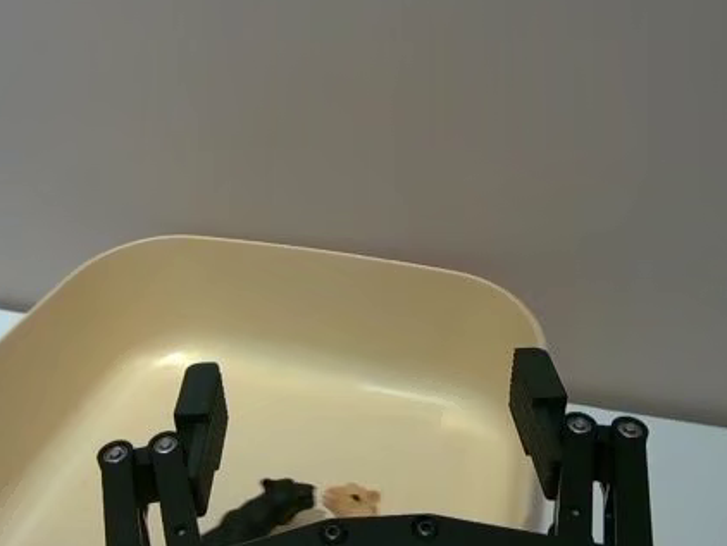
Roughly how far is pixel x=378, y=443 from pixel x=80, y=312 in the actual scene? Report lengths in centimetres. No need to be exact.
Approximately 18 centimetres.
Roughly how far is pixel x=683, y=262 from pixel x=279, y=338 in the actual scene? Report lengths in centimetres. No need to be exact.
Approximately 22 centimetres.
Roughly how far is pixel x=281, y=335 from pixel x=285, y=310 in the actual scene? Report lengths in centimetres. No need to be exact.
Approximately 2 centimetres.
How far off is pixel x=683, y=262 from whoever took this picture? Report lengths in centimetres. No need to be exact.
Approximately 32 centimetres.
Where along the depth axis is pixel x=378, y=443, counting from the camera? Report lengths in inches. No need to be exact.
Approximately 14 inches.
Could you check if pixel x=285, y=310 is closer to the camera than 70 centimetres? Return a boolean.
True
